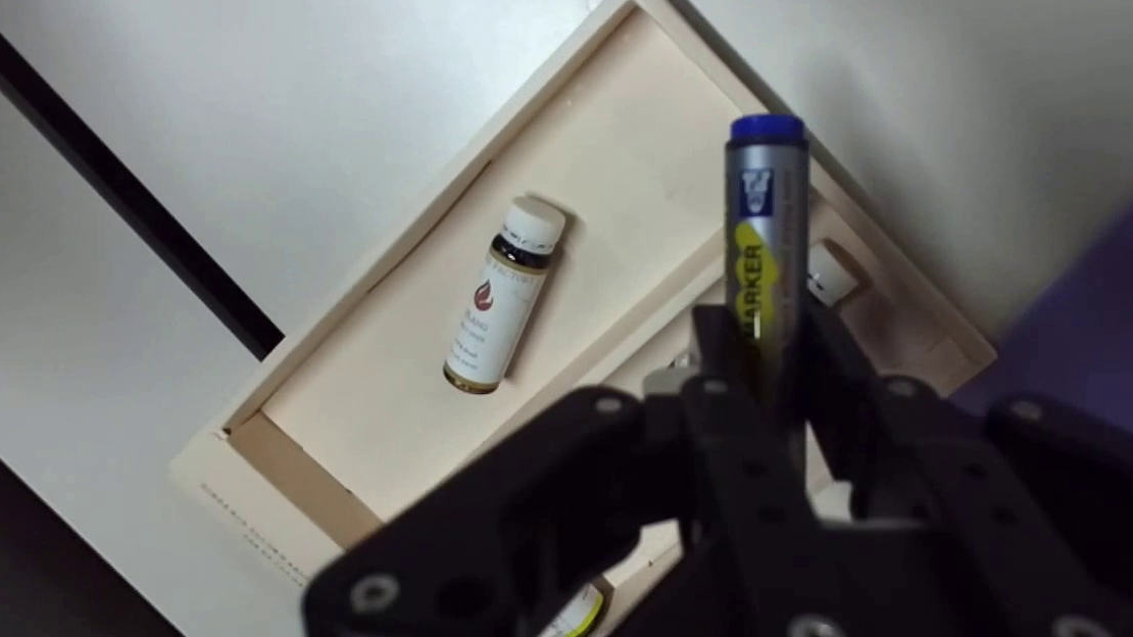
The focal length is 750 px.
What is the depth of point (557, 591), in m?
0.108
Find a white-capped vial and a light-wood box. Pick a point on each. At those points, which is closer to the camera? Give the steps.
White-capped vial: pixel (519, 257), depth ≈ 27.6 cm
Light-wood box: pixel (346, 429), depth ≈ 33.4 cm
Compare the depths: 27.6 < 33.4
Answer: white-capped vial
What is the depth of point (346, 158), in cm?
30.3
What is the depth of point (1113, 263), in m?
0.269
